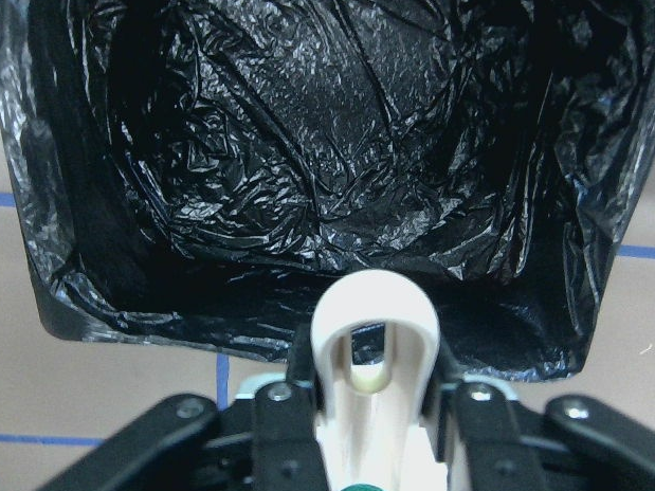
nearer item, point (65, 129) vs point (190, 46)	Point (65, 129).
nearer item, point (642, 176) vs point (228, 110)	Point (642, 176).
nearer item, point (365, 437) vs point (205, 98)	Point (365, 437).
